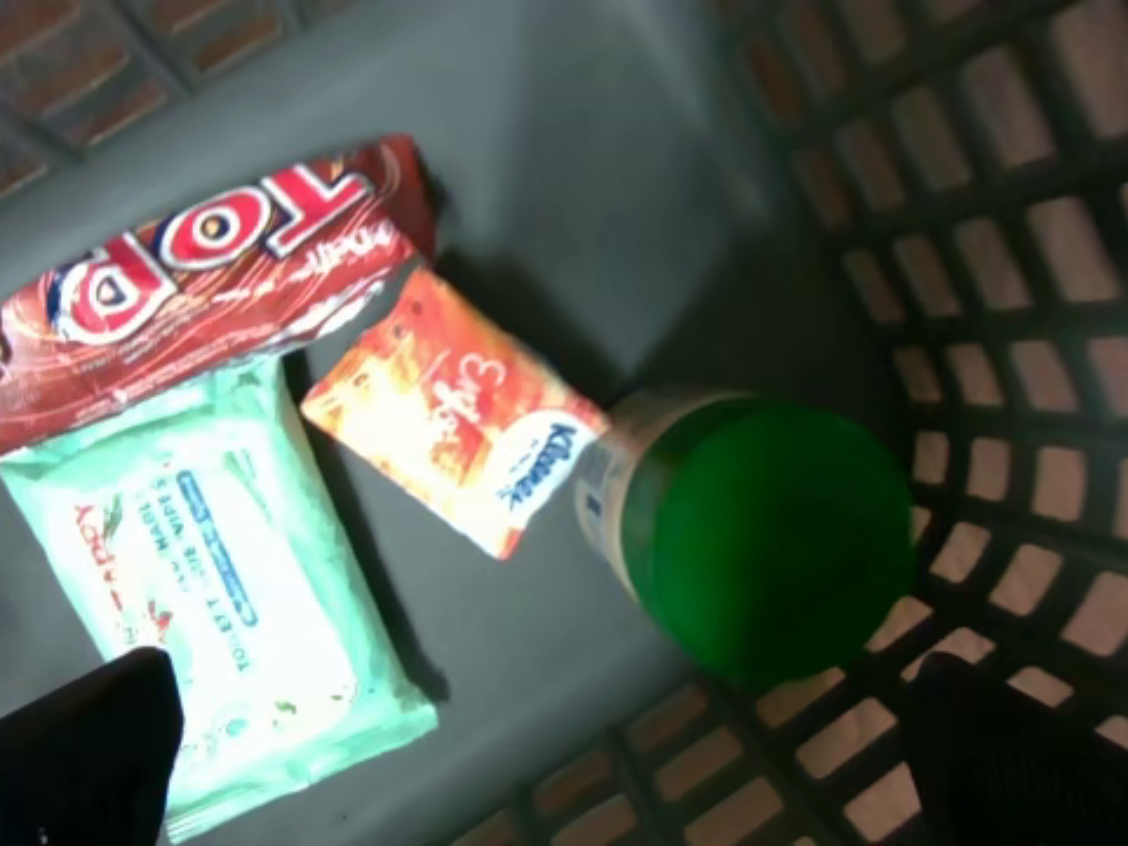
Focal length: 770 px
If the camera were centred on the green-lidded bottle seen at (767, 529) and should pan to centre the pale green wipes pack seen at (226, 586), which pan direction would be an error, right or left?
right
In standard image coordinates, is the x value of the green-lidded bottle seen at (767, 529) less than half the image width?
no
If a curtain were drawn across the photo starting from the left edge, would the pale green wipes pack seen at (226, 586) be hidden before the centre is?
yes
